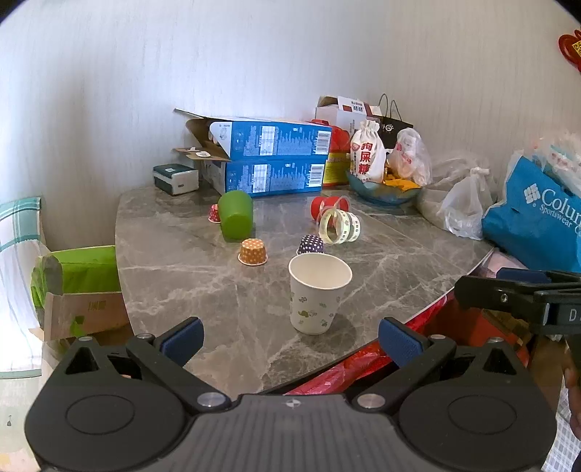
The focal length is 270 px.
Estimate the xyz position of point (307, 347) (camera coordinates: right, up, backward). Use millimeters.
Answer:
(20, -103, -300)

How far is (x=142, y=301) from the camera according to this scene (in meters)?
0.329

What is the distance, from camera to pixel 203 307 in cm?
33.6

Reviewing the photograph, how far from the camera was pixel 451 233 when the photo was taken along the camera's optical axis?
2.122 feet

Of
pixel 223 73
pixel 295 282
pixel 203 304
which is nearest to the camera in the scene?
pixel 295 282

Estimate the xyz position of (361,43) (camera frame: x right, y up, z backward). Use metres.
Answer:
(0.311, 0.940, -0.873)

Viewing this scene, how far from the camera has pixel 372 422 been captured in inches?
2.00

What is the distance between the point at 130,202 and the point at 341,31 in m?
1.025

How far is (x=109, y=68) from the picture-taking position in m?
0.494

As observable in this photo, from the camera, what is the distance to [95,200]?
0.665 m

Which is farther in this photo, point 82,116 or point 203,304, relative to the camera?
point 82,116

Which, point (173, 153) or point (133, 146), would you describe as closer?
point (133, 146)

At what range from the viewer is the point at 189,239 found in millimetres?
483

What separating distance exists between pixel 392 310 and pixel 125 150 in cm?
81.0

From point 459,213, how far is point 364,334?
527mm

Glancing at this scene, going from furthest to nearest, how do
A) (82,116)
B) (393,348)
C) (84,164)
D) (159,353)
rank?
(84,164)
(82,116)
(393,348)
(159,353)

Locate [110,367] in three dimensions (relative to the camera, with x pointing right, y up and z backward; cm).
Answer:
(-5.5, -3.4, -6.5)

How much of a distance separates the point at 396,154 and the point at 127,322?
33.95 inches

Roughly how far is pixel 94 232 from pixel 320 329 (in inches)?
31.16

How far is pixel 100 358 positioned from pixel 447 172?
0.915 meters

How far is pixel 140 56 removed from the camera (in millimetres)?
529

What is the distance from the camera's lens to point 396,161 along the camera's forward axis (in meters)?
0.727

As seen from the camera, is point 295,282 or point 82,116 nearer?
point 295,282
